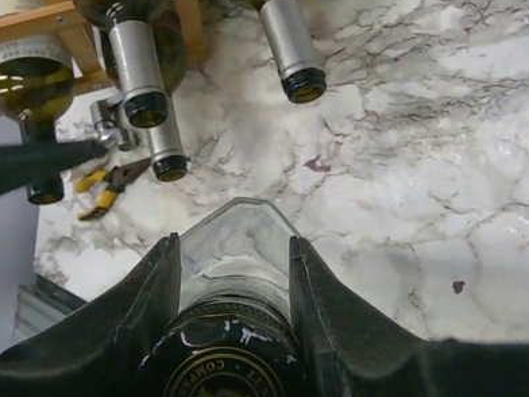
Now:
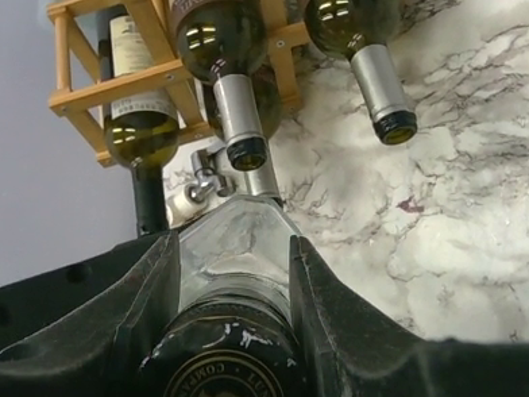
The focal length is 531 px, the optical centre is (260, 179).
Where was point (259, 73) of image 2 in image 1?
[162, 20]
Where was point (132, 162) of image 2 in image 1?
[20, 115]
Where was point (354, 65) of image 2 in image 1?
[263, 16]
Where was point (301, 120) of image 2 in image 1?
[207, 72]
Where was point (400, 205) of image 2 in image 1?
[307, 164]
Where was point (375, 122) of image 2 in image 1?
[284, 78]
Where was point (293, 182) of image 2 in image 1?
[199, 138]
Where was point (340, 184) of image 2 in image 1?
[247, 141]
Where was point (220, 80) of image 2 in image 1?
[117, 26]
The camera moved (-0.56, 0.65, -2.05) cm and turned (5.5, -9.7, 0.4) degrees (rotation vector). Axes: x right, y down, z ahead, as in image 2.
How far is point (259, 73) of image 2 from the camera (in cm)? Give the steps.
In image 1: (162, 20)
Lens distortion: small
Corrected for the turn = (162, 20) rotated by (-5.5, 9.7, -0.4) degrees = (253, 77)
Shift in x = 253 - 259 = -6 px, too small to triangulate
Estimated depth ≈ 49.4 cm
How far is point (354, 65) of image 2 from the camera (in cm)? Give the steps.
In image 1: (263, 16)
Lens distortion: small
Corrected for the turn = (263, 16) rotated by (-5.5, 9.7, -0.4) degrees = (352, 68)
Shift in y = 68 - 65 = 3 px, too small to triangulate
Estimated depth ≈ 38.2 cm
